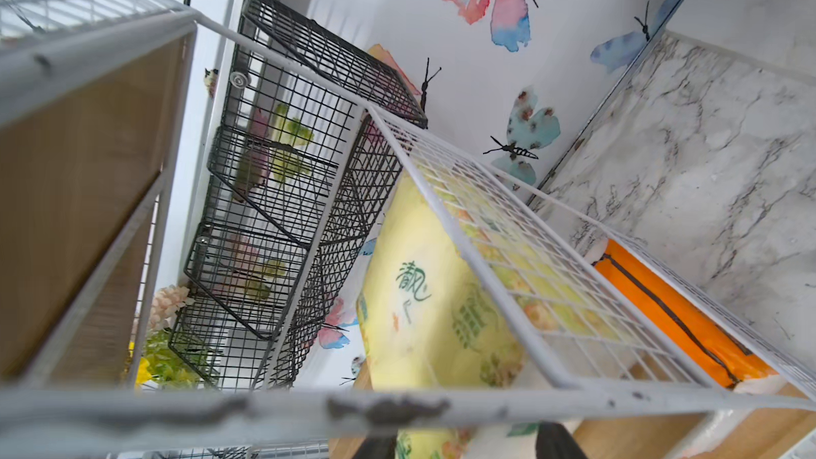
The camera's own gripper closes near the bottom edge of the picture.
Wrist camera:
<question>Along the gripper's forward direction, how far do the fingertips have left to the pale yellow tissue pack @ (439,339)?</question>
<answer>approximately 1 inch</answer>
